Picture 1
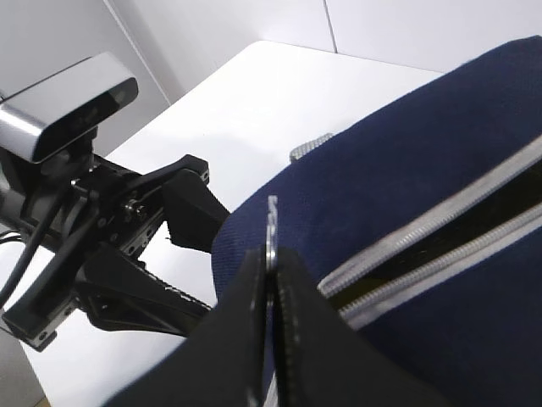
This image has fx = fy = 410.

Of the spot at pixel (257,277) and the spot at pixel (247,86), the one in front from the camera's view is the spot at pixel (257,277).
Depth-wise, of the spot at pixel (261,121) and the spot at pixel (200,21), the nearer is the spot at pixel (261,121).
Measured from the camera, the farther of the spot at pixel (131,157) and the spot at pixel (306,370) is the spot at pixel (131,157).
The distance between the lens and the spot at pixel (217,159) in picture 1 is 640 mm.
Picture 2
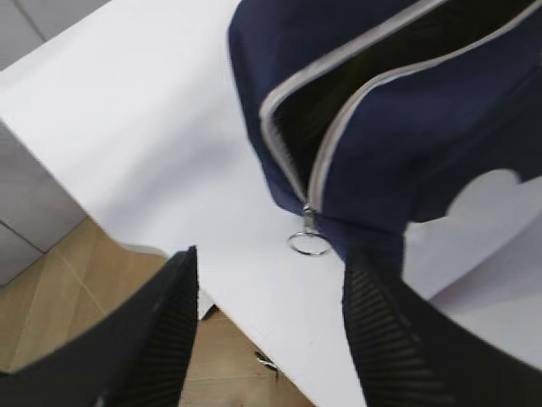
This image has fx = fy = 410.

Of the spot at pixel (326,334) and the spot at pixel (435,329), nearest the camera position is the spot at pixel (435,329).
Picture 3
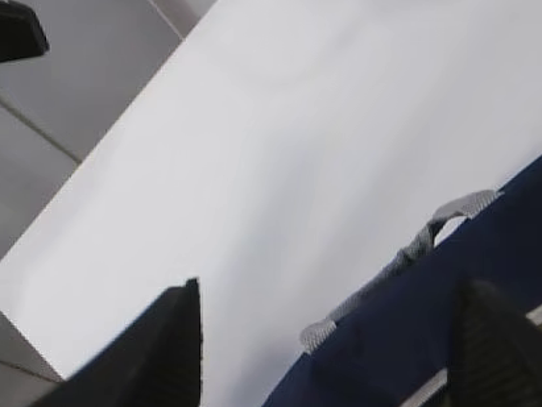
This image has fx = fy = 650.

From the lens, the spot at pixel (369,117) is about 566 mm away.
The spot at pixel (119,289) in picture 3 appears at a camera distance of 612 mm.
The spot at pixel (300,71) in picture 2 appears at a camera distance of 192 mm.
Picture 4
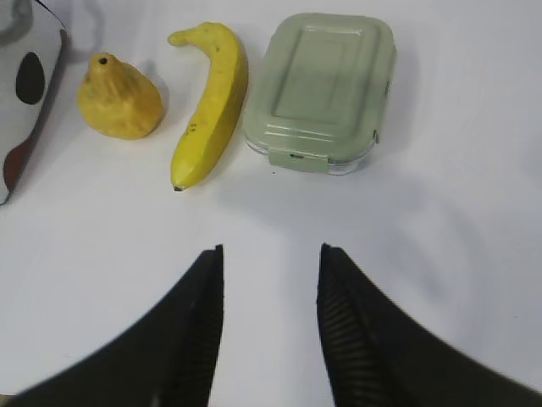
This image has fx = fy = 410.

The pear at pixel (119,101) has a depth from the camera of 355 mm.
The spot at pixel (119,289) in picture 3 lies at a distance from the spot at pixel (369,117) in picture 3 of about 278 mm.
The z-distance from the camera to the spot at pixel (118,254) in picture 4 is 350 mm.
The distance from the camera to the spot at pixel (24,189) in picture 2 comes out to 1220 mm.
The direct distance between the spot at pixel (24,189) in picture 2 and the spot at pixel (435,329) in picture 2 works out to 1369 mm.
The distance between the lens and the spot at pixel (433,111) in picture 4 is 364 mm.
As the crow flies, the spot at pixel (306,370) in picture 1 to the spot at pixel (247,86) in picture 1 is 733 mm.
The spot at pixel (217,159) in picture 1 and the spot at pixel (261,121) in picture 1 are 97 mm apart.
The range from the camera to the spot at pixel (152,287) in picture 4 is 332 mm.
